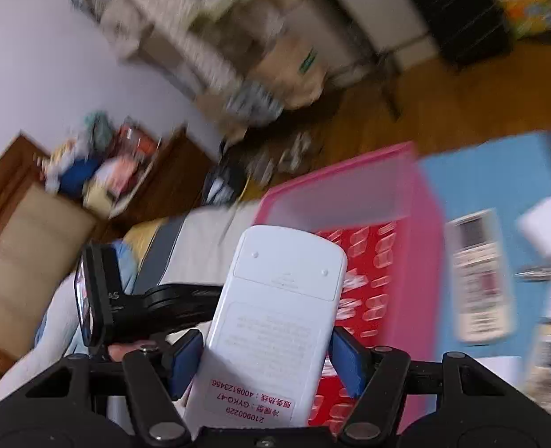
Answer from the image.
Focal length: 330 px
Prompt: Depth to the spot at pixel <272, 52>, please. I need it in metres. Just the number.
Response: 1.356

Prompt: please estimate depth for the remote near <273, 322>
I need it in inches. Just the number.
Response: 5.0

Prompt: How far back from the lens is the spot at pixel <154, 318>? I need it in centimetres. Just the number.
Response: 26.6

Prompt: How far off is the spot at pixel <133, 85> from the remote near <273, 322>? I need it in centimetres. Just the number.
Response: 175.4

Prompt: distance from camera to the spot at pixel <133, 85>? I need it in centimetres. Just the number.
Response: 151.8

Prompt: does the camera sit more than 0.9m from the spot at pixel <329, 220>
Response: no

